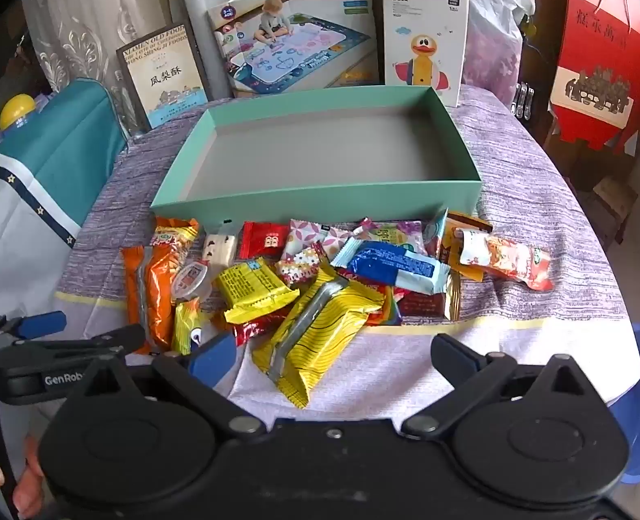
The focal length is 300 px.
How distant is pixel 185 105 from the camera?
556mm

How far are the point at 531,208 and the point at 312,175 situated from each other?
0.28m

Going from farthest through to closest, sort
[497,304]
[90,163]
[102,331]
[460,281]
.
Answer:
[90,163] > [102,331] > [460,281] > [497,304]

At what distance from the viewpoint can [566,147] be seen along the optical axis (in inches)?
25.41

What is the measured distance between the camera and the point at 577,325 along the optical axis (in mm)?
209

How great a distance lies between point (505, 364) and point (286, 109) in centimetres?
47.9

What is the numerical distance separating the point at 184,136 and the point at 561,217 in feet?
2.08

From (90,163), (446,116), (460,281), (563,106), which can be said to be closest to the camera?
(460,281)

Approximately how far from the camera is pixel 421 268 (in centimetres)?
22.9

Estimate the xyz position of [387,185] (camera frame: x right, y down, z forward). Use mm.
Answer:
(63, -70, 273)

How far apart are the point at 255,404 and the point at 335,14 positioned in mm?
592

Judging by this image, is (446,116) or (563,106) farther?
(563,106)

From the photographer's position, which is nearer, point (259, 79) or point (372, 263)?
point (372, 263)

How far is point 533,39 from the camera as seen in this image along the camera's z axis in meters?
0.49

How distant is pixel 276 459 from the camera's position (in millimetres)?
46

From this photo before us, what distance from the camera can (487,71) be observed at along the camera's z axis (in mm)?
489

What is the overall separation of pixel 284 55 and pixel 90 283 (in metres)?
0.52

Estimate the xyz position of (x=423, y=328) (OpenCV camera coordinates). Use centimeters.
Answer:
(8.7, 5.8, 24.0)

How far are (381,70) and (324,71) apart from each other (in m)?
0.11

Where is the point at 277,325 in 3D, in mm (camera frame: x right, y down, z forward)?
(-38, 58, 261)

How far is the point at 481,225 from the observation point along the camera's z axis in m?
0.26

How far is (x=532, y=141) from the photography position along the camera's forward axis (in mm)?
381

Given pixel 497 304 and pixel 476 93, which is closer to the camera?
pixel 497 304
